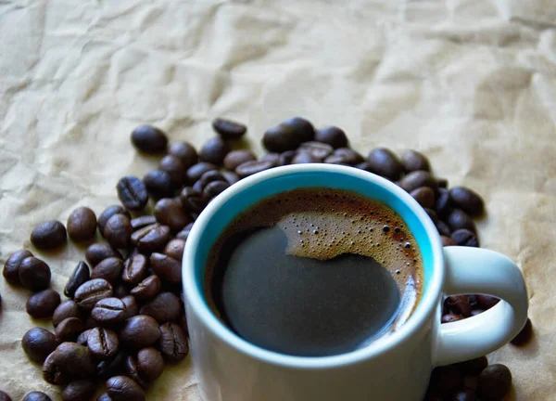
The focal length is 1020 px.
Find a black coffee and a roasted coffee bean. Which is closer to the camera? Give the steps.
Black coffee: at (314, 272), depth ≈ 24.4 cm
Roasted coffee bean: at (68, 364), depth ≈ 26.8 cm
Comparison: 24.4 < 26.8
Closer: black coffee
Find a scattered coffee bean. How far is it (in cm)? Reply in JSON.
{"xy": [163, 307], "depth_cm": 28.4}
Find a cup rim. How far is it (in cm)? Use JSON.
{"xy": [298, 360], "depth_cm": 21.9}
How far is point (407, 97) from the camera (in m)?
0.359
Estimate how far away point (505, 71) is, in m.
0.364
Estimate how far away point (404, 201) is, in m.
0.245
